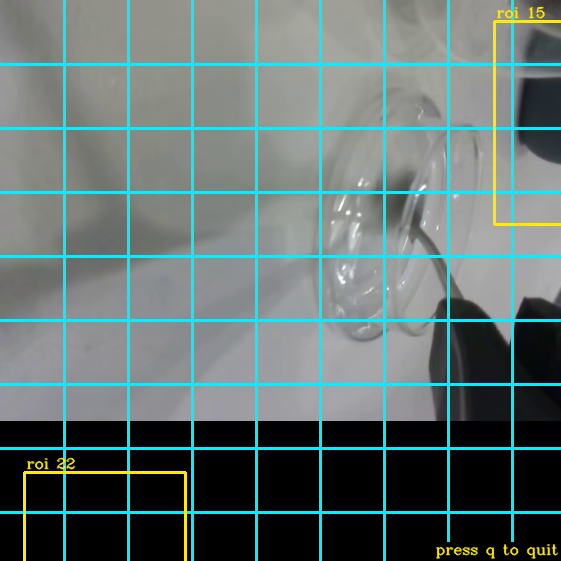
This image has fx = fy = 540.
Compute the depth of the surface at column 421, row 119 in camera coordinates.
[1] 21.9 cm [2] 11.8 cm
[1] 21.9 cm
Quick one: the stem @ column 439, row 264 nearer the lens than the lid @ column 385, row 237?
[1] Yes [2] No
[2] No
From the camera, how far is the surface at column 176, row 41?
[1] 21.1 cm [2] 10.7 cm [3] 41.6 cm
[2] 10.7 cm
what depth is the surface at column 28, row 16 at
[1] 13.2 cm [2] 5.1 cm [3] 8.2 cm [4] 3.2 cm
[3] 8.2 cm
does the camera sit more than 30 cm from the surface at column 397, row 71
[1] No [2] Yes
[1] No
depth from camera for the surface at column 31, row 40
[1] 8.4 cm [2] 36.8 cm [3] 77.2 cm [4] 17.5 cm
[1] 8.4 cm
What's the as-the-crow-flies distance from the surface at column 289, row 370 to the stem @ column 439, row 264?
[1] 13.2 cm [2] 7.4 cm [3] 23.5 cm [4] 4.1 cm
[1] 13.2 cm
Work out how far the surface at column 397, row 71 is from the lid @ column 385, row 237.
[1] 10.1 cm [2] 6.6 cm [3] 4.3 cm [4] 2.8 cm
[2] 6.6 cm
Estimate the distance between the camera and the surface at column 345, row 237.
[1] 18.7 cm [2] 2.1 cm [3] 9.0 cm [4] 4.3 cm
[1] 18.7 cm
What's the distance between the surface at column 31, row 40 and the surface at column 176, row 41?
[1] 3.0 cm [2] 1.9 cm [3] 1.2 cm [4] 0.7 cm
[1] 3.0 cm
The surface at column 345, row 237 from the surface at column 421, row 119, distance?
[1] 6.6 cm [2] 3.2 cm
[1] 6.6 cm
